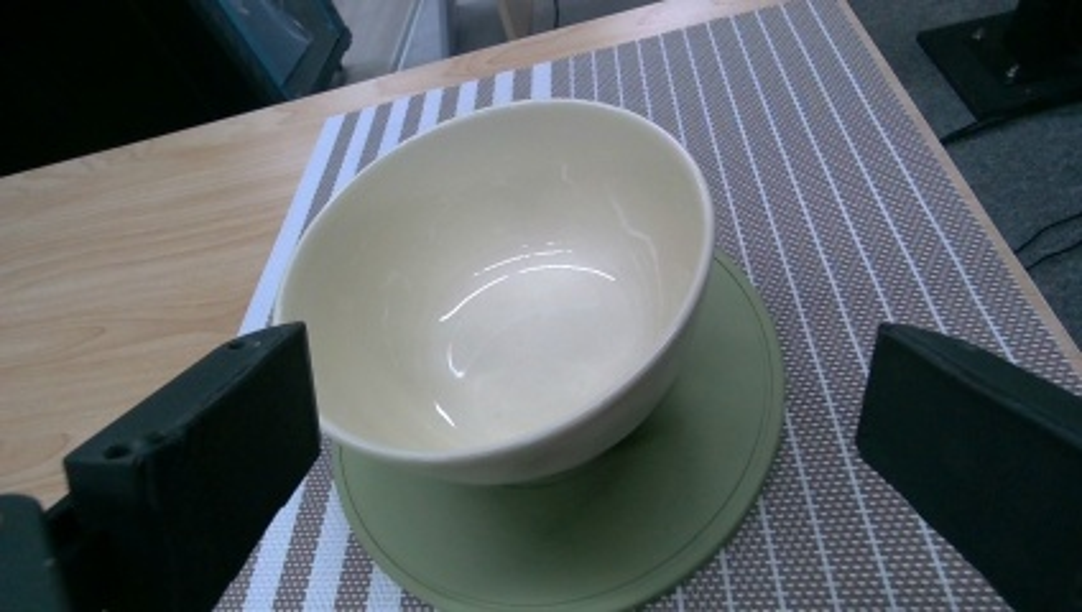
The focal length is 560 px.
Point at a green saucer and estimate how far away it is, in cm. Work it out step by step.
Position in the image: (588, 541)
Edges: (390, 575), (781, 380)
Apparent span = sqrt((781 - 390)^2 + (575 - 380)^2) = 437 px
Physical span: about 13.4 cm
Depth = focal length * physical span / apparent span = 560 * 13.4 / 437 = 17.2 cm
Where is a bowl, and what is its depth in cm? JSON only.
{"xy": [493, 281], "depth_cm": 21.1}
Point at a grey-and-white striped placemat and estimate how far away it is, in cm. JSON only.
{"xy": [853, 238], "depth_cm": 19.9}
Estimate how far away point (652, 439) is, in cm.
17.1
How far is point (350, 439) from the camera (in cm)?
12.0
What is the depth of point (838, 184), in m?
0.21
